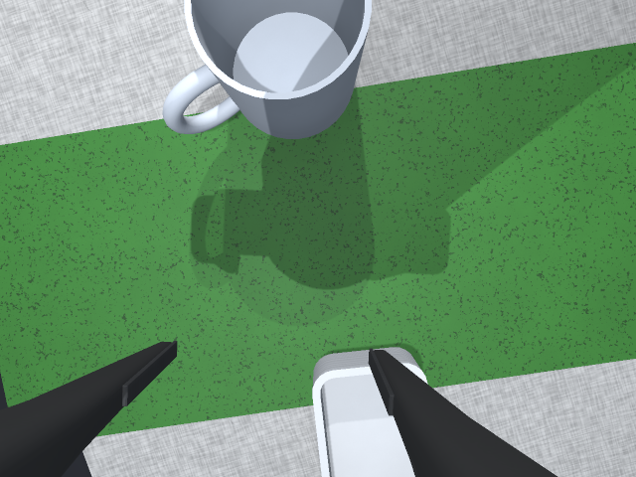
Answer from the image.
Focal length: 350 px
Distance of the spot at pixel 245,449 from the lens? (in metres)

Somewhere near 0.248 metres.

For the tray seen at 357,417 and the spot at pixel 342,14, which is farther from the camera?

Farther: the tray seen at 357,417

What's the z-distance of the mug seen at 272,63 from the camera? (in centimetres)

Close to 22.8 centimetres.

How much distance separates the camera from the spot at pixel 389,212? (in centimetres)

I'd estimate 23.7 centimetres.

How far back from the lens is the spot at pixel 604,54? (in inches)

It's 9.1 inches away.

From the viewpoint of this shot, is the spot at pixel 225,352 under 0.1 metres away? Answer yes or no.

No.

